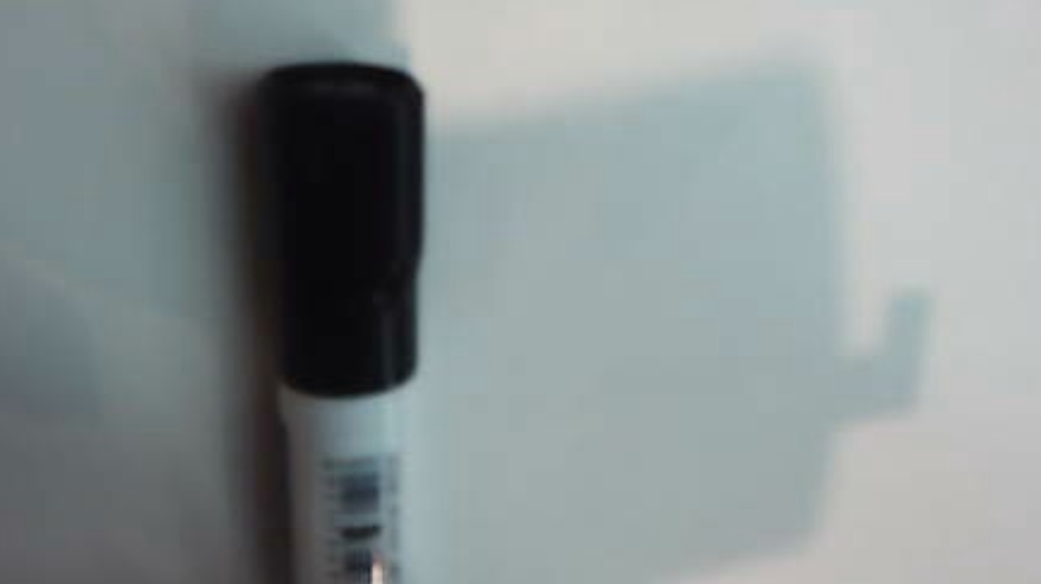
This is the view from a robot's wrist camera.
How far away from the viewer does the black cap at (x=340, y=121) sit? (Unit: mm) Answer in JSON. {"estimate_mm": 100}
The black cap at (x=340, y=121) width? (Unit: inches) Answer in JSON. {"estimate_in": 0.6}
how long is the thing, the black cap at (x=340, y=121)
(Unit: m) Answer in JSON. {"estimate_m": 0.032}
